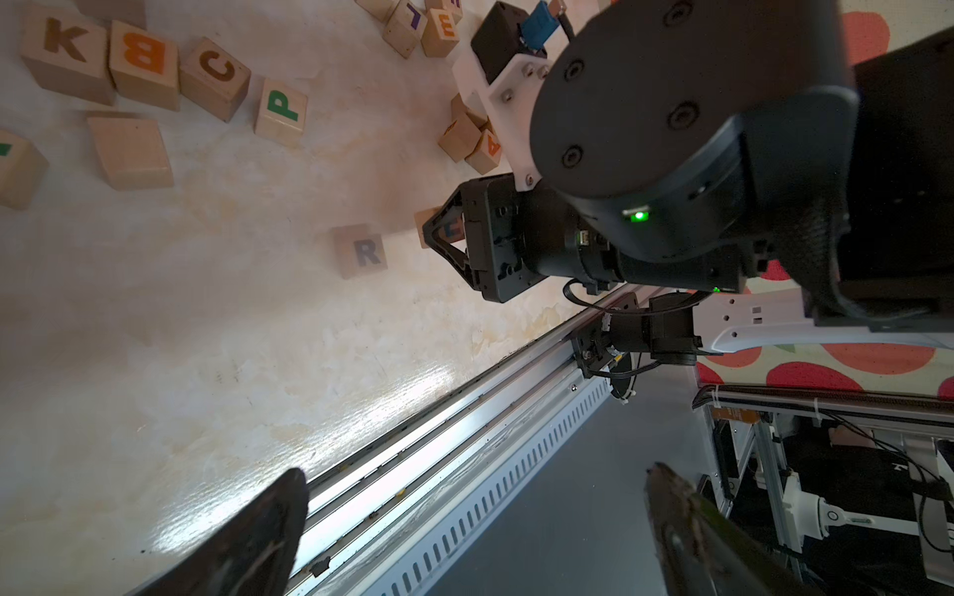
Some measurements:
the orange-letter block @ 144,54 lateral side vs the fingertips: Left.
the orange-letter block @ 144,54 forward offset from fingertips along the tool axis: 177 millimeters.
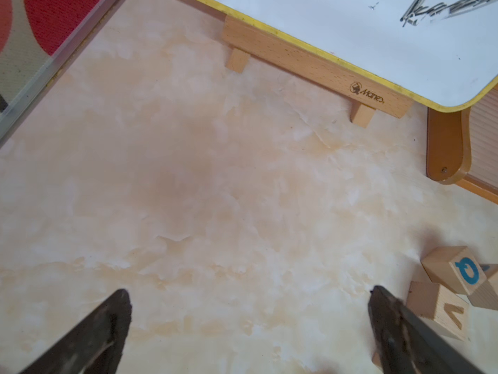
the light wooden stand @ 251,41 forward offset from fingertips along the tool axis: 180 millimeters.
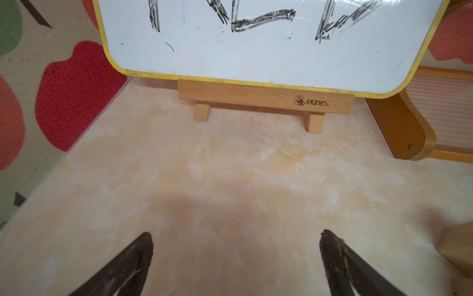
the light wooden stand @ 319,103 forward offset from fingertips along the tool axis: 117 millimeters.
